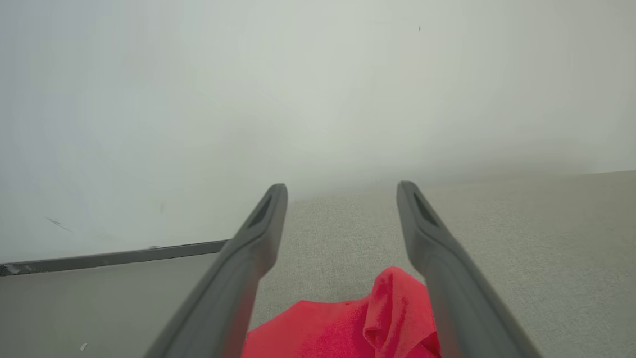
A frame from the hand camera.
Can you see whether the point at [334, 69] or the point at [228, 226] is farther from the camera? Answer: the point at [228, 226]
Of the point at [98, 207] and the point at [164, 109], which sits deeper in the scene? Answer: the point at [98, 207]
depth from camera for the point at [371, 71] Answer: around 52.2 cm
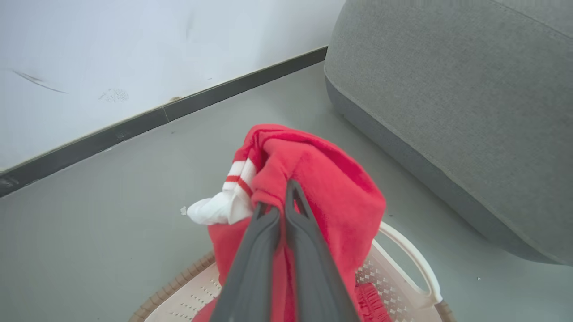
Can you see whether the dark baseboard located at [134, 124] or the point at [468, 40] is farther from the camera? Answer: the dark baseboard located at [134, 124]
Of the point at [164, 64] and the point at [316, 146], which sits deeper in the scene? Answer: the point at [164, 64]
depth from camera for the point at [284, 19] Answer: around 52.1 cm
